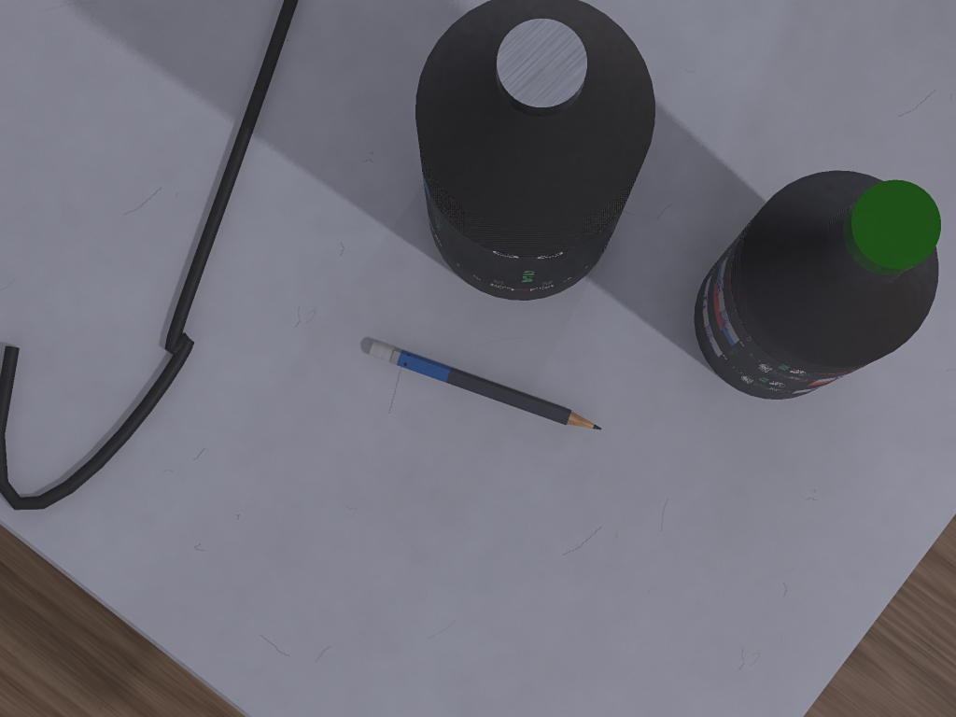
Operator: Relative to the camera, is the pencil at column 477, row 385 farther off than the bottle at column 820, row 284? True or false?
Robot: true
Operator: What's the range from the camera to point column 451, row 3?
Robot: approx. 106 centimeters
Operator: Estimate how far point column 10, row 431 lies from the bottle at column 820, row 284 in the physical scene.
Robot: approx. 41 centimeters
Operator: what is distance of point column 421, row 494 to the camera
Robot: approx. 104 centimeters
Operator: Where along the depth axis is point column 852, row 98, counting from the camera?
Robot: approx. 106 centimeters
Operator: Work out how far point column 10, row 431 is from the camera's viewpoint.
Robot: approx. 104 centimeters
